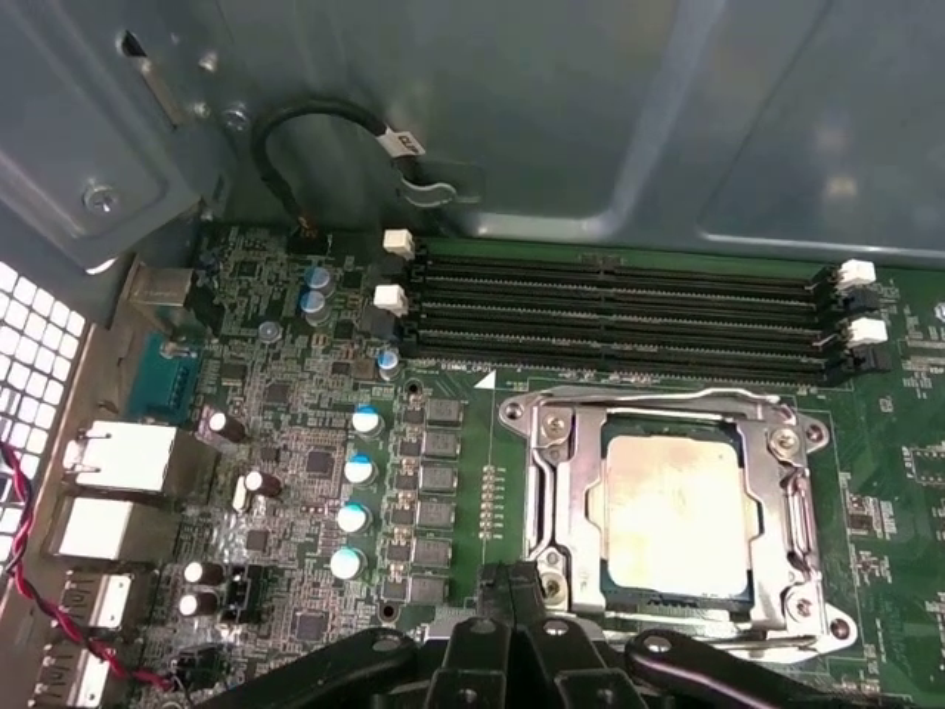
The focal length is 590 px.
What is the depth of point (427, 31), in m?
0.136
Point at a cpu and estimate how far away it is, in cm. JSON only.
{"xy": [674, 510], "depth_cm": 16.6}
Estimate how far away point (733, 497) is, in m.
0.167
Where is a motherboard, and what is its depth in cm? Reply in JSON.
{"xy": [296, 442], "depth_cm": 18.1}
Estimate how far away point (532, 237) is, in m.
0.207
